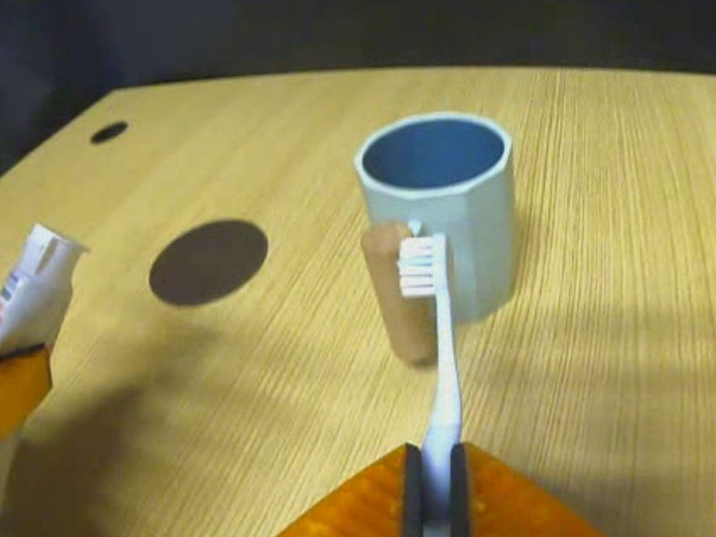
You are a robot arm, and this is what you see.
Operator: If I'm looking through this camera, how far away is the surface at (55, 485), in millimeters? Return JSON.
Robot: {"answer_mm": 261}
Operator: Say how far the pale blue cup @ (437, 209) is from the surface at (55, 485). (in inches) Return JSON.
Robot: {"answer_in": 10.6}
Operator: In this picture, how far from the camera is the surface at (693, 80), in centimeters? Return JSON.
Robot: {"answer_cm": 42.5}
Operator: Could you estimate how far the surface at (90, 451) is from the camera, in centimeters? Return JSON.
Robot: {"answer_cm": 27.5}
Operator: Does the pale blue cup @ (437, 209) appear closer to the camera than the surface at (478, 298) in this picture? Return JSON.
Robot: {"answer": true}
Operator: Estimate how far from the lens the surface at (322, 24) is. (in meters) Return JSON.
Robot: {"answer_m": 0.525}
